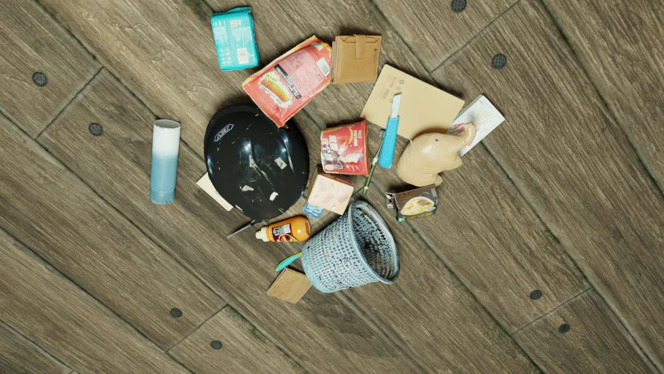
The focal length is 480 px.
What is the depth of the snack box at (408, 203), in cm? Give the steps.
Opposite edges: (386, 207), (438, 198)
Real size across the view ~ 13.5 cm
Size in the image = sqrt((438 - 386)**2 + (207 - 198)**2) = 53 px
Distance = focal length * real size / size in the image = 480 * 13.5 / 53 = 122.3 cm
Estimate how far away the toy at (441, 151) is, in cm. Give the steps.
Opposite edges: (404, 181), (472, 122)
Real size across the view ~ 21.5 cm
Size in the image = sqrt((472 - 404)**2 + (181 - 122)**2) = 90 px
Distance = focal length * real size / size in the image = 480 * 21.5 / 90 = 114.7 cm
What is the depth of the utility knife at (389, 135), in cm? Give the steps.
Opposite edges: (397, 93), (384, 168)
Real size across the view ~ 18.6 cm
Size in the image = sqrt((397 - 384)**2 + (168 - 93)**2) = 76 px
Distance = focal length * real size / size in the image = 480 * 18.6 / 76 = 117.5 cm
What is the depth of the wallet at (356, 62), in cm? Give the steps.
Opposite edges: (332, 59), (378, 59)
Real size across the view ~ 10.4 cm
Size in the image = 378 - 332 = 46 px
Distance = focal length * real size / size in the image = 480 * 10.4 / 46 = 108.5 cm
